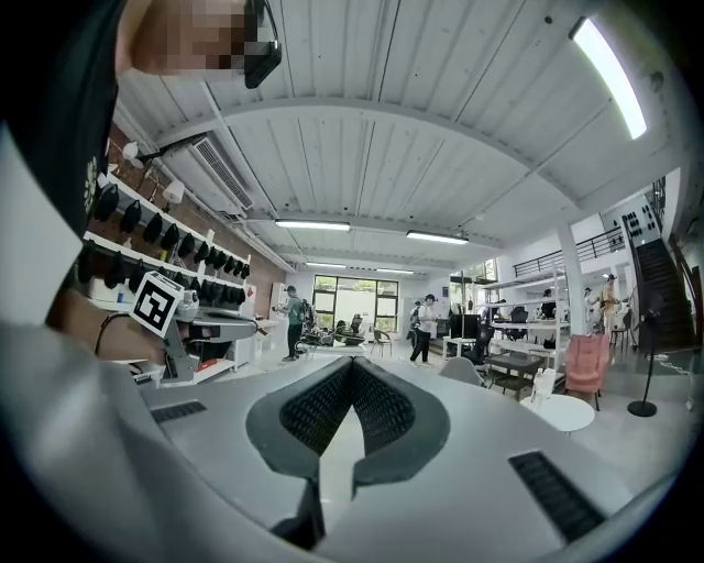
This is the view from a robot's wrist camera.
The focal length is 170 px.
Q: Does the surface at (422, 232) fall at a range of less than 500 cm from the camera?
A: Yes.
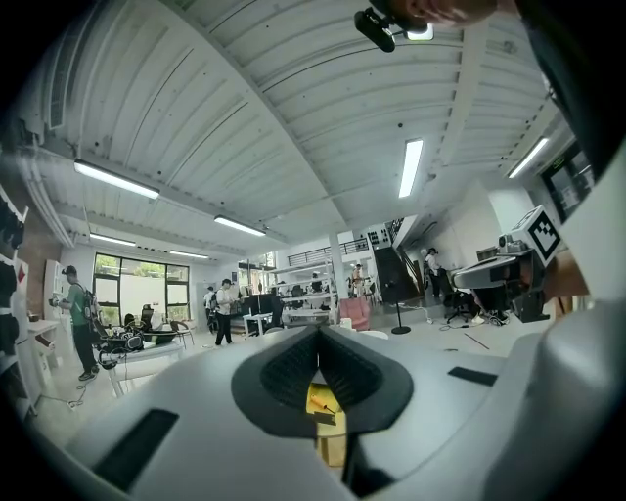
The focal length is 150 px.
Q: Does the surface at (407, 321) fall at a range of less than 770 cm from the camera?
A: Yes.
